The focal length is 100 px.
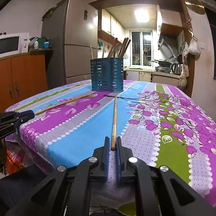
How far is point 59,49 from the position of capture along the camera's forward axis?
845 mm

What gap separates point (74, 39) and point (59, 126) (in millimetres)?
1057

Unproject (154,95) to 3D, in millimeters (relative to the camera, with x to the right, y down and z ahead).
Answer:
(163, -44, 331)

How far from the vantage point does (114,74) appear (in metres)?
0.380

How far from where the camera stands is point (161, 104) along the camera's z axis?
0.258m

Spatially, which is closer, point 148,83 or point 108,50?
point 148,83

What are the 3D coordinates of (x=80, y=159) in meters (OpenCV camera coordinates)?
(-0.032, 0.060, 0.106)

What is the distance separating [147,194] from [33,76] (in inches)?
44.92

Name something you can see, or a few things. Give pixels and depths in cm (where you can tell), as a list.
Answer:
- blue slotted utensil holder (107,77): 39.5 cm
- white microwave (8,46)
- tall fridge (77,41): 90.9 cm

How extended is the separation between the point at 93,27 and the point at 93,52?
0.375m

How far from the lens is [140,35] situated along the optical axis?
9.076 ft

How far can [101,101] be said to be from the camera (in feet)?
0.992

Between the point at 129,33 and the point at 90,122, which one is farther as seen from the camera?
the point at 129,33

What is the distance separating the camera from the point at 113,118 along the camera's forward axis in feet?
0.625

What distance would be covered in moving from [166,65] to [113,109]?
83.47 inches

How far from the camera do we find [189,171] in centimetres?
7.0

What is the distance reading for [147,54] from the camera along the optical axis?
9.810 ft

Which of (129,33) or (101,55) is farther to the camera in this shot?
(129,33)
